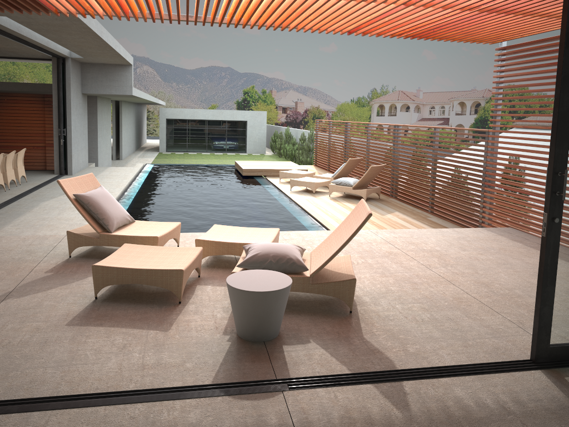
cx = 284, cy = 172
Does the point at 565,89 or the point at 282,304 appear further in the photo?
the point at 282,304

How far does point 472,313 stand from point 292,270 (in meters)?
1.53

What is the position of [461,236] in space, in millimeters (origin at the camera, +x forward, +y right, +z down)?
(6708, 2418, 878)

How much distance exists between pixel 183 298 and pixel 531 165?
1452 centimetres

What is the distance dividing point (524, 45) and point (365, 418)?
6.38 metres

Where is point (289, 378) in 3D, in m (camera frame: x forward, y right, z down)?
(2.91, 0.03, 1.22)

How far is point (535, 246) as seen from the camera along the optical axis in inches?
248

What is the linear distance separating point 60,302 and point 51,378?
1.22 metres

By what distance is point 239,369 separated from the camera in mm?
3043

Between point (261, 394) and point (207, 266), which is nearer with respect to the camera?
point (261, 394)

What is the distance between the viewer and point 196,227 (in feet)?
26.6

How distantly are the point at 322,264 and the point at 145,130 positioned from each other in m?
36.8

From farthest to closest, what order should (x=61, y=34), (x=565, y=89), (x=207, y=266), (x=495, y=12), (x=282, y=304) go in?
(x=61, y=34), (x=495, y=12), (x=207, y=266), (x=282, y=304), (x=565, y=89)

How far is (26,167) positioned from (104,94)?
16.3 feet

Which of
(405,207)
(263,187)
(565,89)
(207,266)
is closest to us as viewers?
(565,89)

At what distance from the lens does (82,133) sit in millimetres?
15191

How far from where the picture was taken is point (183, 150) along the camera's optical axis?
103 ft

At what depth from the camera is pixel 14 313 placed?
3.77 m

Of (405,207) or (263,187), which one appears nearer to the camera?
(405,207)

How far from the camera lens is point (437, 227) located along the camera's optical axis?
8.63 m

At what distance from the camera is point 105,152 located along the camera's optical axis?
19.5 m

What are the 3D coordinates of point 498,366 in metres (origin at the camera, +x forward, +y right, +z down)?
(3.16, 1.38, 1.25)

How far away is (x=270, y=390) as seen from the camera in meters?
2.79
